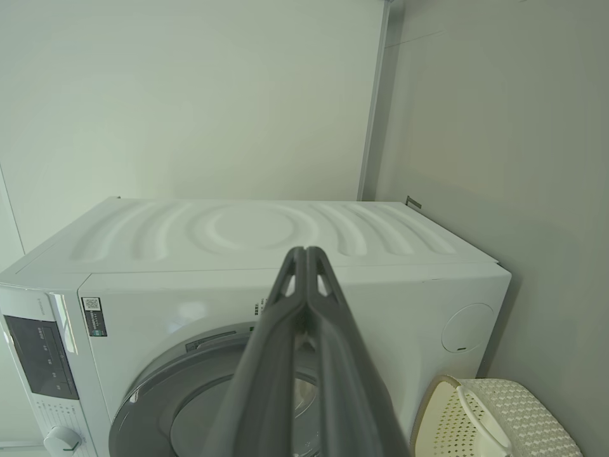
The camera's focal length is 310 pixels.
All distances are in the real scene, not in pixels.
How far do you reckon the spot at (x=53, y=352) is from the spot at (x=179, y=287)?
0.269 m
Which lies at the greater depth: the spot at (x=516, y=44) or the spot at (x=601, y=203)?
The spot at (x=516, y=44)
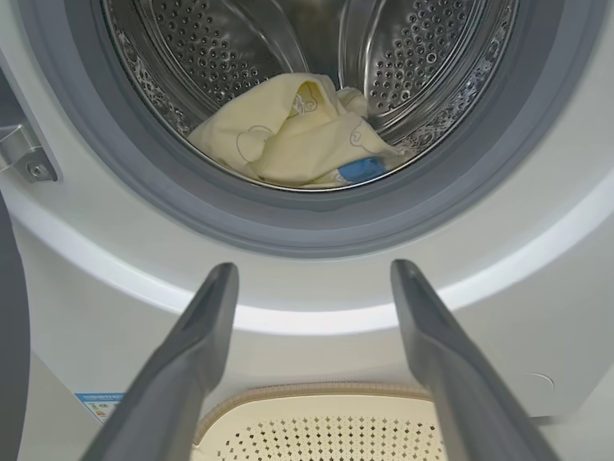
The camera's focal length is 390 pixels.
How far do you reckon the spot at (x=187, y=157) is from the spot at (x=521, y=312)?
0.320 m
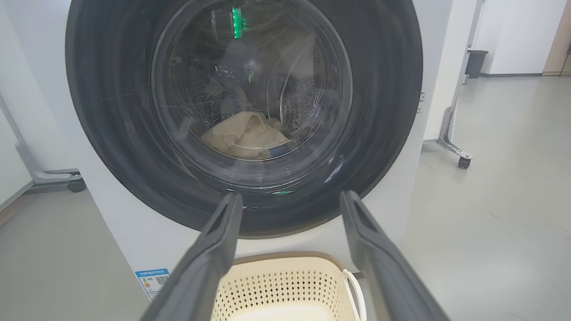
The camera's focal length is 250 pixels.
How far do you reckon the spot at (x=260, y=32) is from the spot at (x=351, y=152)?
0.245 m
